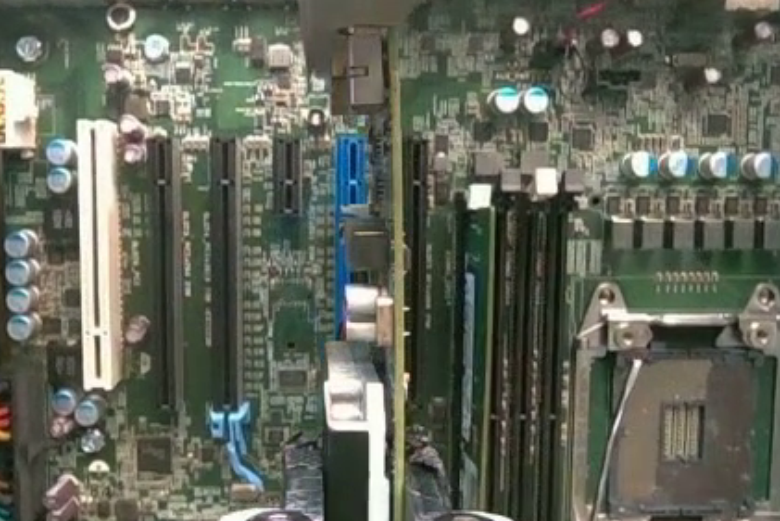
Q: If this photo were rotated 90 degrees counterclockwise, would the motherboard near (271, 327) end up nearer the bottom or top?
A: bottom
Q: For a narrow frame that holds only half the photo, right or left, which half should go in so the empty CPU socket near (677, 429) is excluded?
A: left
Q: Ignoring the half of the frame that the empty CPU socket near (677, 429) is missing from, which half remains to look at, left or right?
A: right
